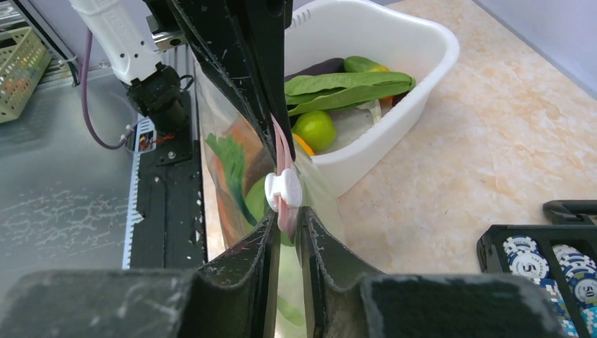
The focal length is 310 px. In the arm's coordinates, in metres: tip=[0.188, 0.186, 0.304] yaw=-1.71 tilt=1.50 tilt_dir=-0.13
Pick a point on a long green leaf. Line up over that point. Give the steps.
Long green leaf: at (305, 84)
Spot straight below the gripper: (290, 214)
Error right in the picture ≈ -0.001 m
Error up in the picture ≈ 0.342 m
Picture right, in the arm's axes = (cos(yaw), sin(yaw)) = (cos(-1.71), sin(-1.71)) = (-0.139, -0.990)
Picture up, in the arm's axes = (-sin(yaw), cos(yaw)) = (0.990, -0.139)
Move = error right · picture right + error up · picture up = -0.001 · (-0.139, -0.990) + 0.342 · (0.990, -0.139) = (0.339, -0.047) m
Target = tip + move = (0.188, 0.186) + (0.339, -0.047) = (0.527, 0.139) m
Length of the move = √(0.339² + (-0.047)²) = 0.342 m
Lined up to begin with (within 0.02 m)? 0.342 ≥ 0.02, so no
